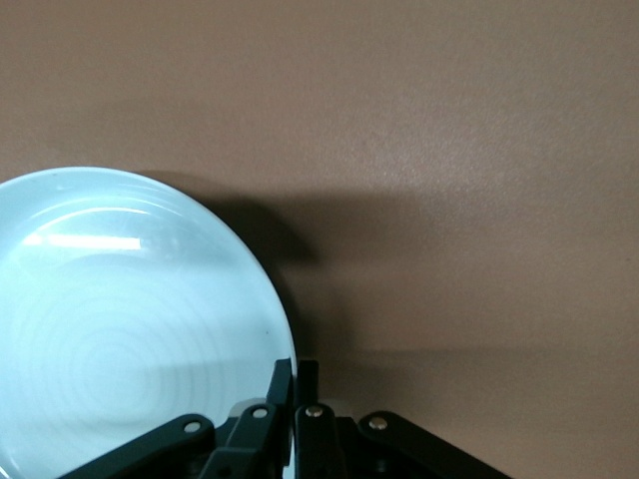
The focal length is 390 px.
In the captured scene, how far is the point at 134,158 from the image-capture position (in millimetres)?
166

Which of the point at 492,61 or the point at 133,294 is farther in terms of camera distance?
the point at 133,294

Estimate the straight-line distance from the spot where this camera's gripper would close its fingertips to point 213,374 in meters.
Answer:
0.038

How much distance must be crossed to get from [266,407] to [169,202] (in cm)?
9.0

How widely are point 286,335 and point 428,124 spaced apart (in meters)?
0.102

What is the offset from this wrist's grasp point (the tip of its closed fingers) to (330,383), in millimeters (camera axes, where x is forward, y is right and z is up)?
(6, 15, -3)

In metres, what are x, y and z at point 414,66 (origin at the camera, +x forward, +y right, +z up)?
(0.151, 0.037, 0.069)

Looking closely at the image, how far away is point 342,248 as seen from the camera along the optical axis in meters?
0.163

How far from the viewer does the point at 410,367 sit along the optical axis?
165 millimetres

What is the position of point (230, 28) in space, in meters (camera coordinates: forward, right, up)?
(0.157, -0.038, 0.087)

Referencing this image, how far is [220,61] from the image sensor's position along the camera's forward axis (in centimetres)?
15.8

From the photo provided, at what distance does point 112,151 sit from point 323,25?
0.104 m

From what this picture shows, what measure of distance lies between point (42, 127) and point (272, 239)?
113 mm

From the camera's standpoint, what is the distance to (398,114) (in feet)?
0.505

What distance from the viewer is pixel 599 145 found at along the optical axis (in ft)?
0.485

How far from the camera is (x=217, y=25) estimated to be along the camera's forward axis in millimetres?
157

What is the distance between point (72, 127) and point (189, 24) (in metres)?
0.068

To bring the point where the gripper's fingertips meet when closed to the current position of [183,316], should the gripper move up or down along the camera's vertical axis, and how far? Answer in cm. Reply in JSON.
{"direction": "up", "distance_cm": 2.6}

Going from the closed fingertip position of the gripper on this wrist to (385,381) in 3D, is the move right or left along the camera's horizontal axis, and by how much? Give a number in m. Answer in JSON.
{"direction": "right", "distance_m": 0.038}

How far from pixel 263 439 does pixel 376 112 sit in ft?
0.403

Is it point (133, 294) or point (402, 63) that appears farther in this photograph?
point (133, 294)

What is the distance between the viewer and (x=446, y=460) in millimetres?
93

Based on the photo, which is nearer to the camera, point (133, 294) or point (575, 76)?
point (575, 76)

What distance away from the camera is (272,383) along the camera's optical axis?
0.140 meters

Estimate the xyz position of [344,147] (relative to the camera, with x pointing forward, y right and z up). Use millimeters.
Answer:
(157, 9, 38)
